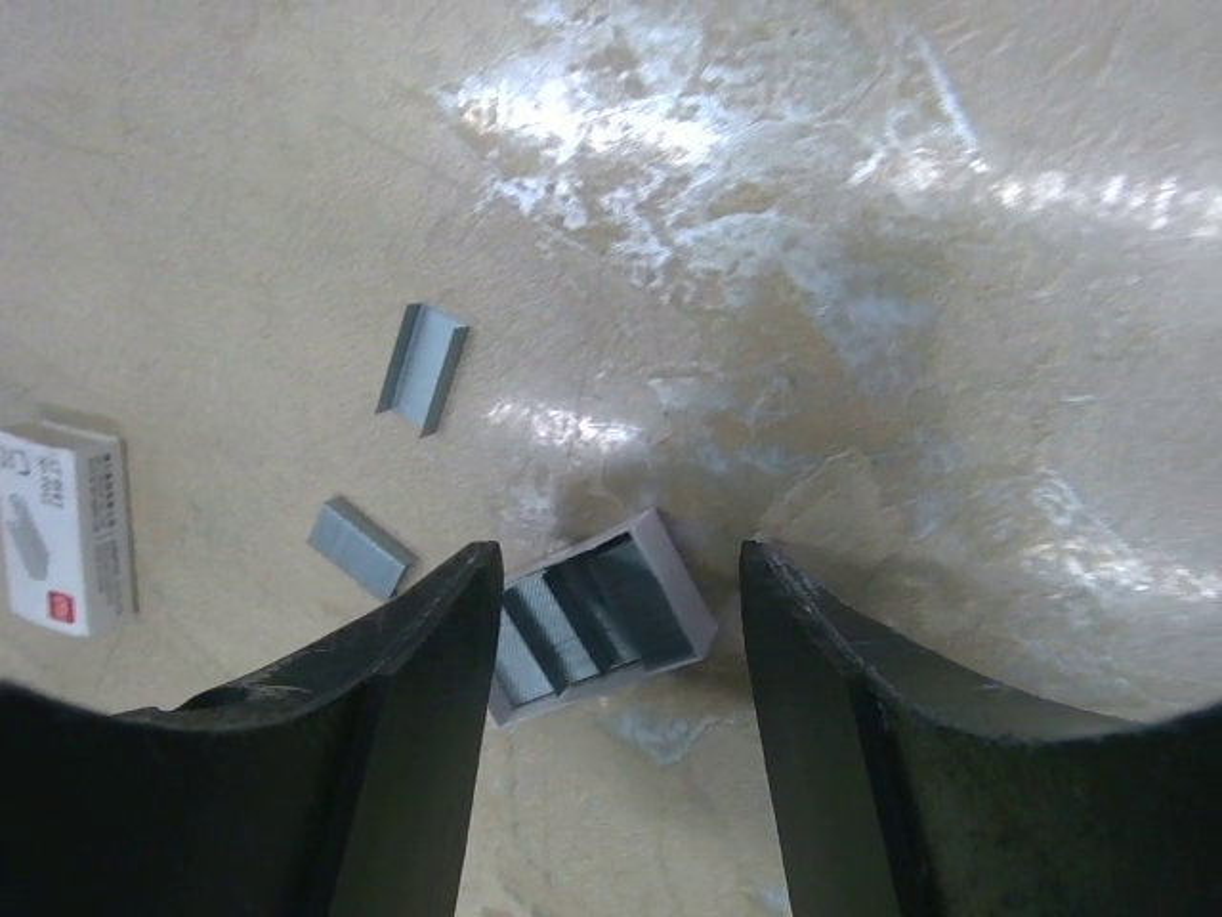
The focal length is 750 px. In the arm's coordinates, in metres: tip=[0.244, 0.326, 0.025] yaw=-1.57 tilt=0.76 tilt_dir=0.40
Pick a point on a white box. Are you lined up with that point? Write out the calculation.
White box: at (62, 469)
Where the gripper would land, going straight down: (619, 560)
Error right in the picture: about -0.150 m
Error up in the picture: about 0.010 m
Picture right, in the arm's axes = (cos(yaw), sin(yaw)) = (cos(-1.57), sin(-1.57)) = (0.001, -1.000)
Picture up, in the arm's axes = (-sin(yaw), cos(yaw)) = (1.000, 0.001)
Move = error right * picture right + error up * picture up = -0.150 * (0.001, -1.000) + 0.010 * (1.000, 0.001) = (0.010, 0.150) m
New position = tip + move = (0.244, 0.326) + (0.010, 0.150) = (0.254, 0.476) m
Length of the move = sqrt(0.010^2 + 0.150^2) = 0.150 m
Lined up (within 0.02 m)? 0.150 >= 0.02, so no
